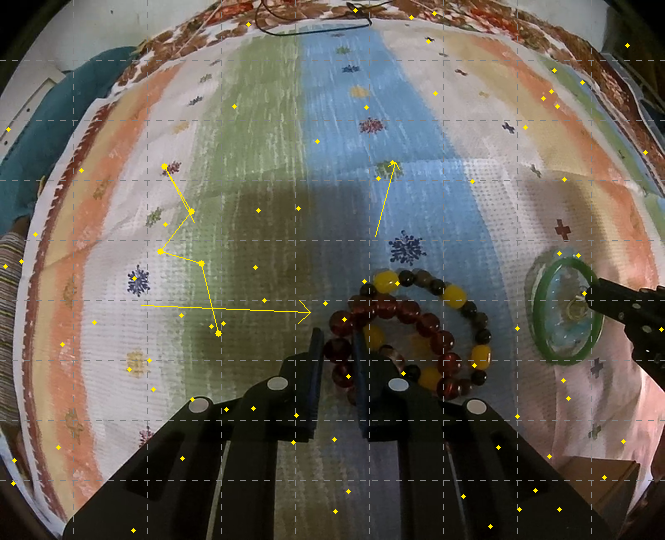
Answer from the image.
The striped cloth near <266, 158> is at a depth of 178 mm.
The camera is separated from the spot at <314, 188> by 166 mm.
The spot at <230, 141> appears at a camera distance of 189 mm.
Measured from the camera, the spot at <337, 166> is 170 mm away.
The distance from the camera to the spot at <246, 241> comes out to 155 mm.
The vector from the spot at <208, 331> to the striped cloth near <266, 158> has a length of 133 mm.
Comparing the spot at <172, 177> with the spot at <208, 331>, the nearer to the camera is the spot at <208, 331>.
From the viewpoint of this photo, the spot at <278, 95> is 207 mm away.
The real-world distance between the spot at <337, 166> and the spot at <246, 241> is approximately 82 mm.
